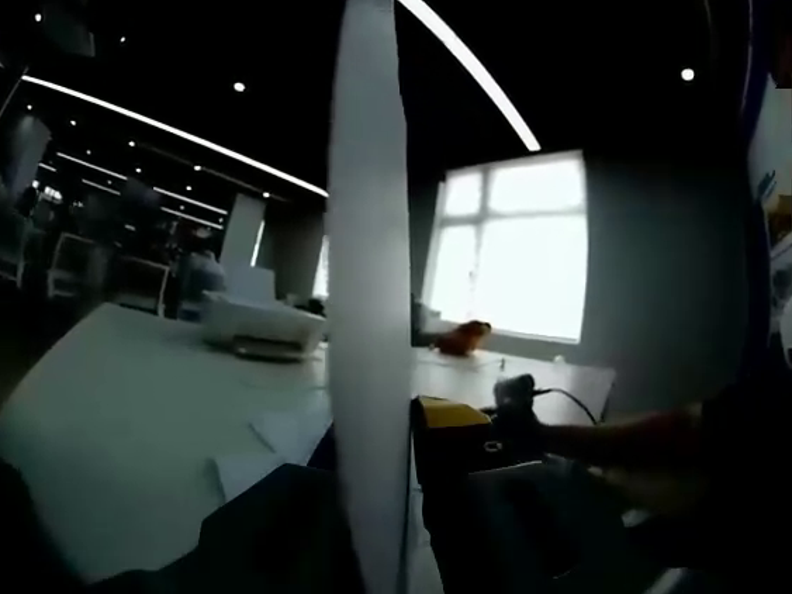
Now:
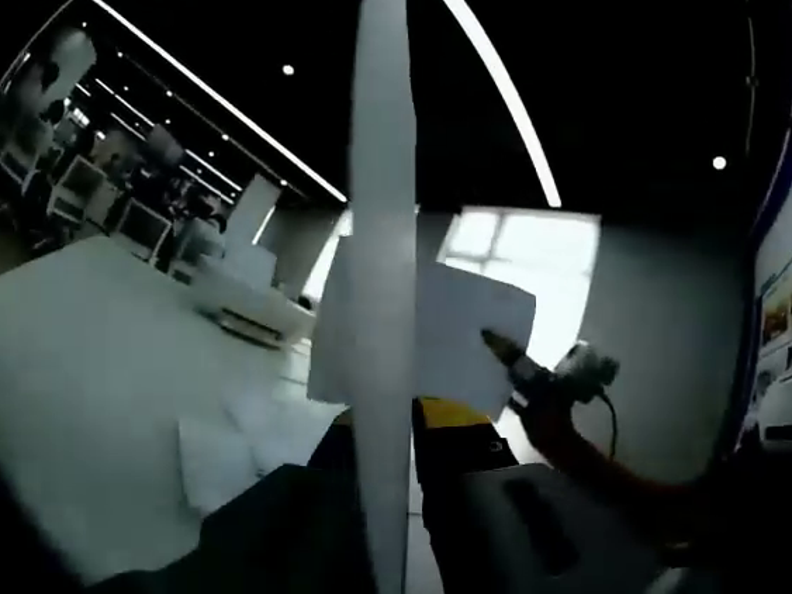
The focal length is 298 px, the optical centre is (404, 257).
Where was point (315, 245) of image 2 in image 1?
[313, 249]
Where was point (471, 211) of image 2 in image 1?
[456, 175]
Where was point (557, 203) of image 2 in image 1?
[537, 147]
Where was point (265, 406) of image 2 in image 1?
[293, 419]
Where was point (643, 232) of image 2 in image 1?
[628, 158]
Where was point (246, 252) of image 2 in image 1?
[246, 275]
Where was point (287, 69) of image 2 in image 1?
[239, 86]
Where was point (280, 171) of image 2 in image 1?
[260, 184]
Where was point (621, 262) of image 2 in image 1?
[611, 191]
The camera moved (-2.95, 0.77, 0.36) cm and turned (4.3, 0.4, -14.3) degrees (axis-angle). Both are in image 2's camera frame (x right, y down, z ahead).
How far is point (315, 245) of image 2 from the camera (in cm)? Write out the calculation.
Same point in image 1: (313, 249)
Lens distortion: small
Corrected for the turn = (313, 249) rotated by (-4.3, -0.4, 14.3) degrees = (313, 249)
Disparity in y = 249 - 245 = 4 px, too small to triangulate
Depth ≈ 514.5 cm
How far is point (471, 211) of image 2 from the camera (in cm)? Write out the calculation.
Same point in image 1: (456, 175)
Lens distortion: small
Corrected for the turn = (456, 175) rotated by (-4.3, -0.4, 14.3) degrees = (469, 213)
Disparity in x = 469 - 471 = -2 px, too small to triangulate
Depth ≈ 348.7 cm
